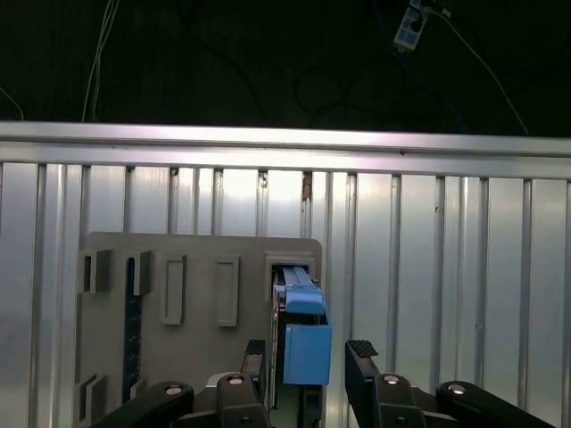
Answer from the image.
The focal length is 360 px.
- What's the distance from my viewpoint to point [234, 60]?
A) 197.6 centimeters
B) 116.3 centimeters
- B
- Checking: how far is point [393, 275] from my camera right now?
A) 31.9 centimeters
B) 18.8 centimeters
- A
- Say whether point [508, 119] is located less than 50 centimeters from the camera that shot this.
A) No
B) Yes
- A
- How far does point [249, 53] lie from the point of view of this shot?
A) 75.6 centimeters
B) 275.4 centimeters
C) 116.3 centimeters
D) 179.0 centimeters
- C
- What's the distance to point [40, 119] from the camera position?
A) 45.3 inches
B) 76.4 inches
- A
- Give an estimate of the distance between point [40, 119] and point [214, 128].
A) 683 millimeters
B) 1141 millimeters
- B
